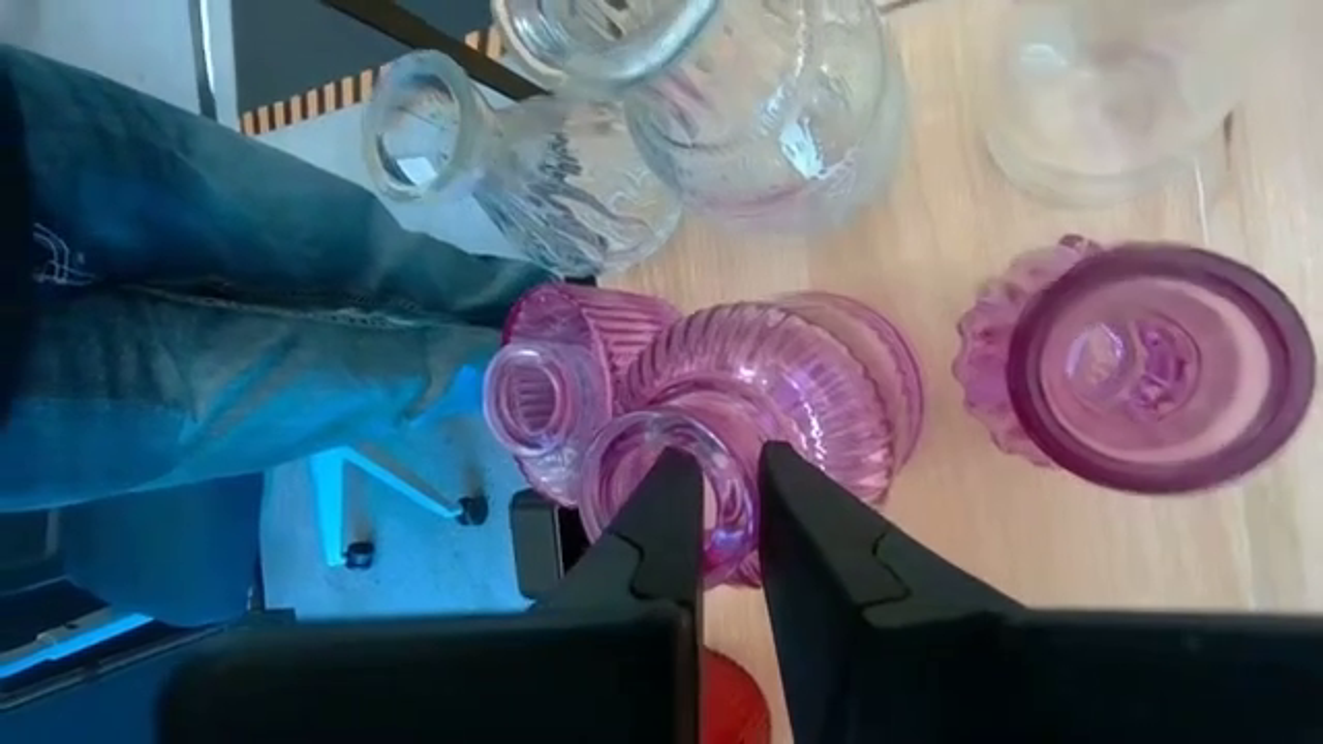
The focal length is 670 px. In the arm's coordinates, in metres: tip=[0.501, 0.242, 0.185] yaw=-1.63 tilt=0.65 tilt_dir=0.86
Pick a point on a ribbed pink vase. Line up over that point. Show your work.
Ribbed pink vase: at (770, 389)
Where the gripper would land: (722, 483)
Gap right in the picture ≈ 0.001 m
Gap up in the picture ≈ 0.015 m
Picture right, in the arm's axes = (cos(yaw), sin(yaw)) = (cos(-1.63), sin(-1.63)) = (-0.059, -0.998)
Picture up, in the arm's axes = (-sin(yaw), cos(yaw)) = (0.998, -0.059)
Move = gap right × picture right + gap up × picture up = 0.001 × (-0.059, -0.998) + 0.015 × (0.998, -0.059) = (0.015, -0.002) m
New position = tip + move = (0.501, 0.242) + (0.015, -0.002) = (0.516, 0.240) m
Distance to move = √(0.015² + (-0.002)²) = 0.015 m
Lined up before the move (within 0.02 m)? 0.015 < 0.02, so yes
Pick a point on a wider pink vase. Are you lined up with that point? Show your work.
Wider pink vase: at (1148, 368)
Where the gripper would land: (722, 483)
Gap right in the picture ≈ 0.059 m
Gap up in the picture ≈ 0.019 m
Picture right, in the arm's axes = (cos(yaw), sin(yaw)) = (cos(-1.63), sin(-1.63)) = (-0.059, -0.998)
Picture up, in the arm's axes = (-sin(yaw), cos(yaw)) = (0.998, -0.059)
Move = gap right × picture right + gap up × picture up = 0.059 × (-0.059, -0.998) + 0.019 × (0.998, -0.059) = (0.015, -0.060) m
New position = tip + move = (0.501, 0.242) + (0.015, -0.060) = (0.516, 0.182) m
Distance to move = √(0.015² + (-0.060)²) = 0.062 m
Lined up (within 0.02 m)? 0.062 ≥ 0.02, so no
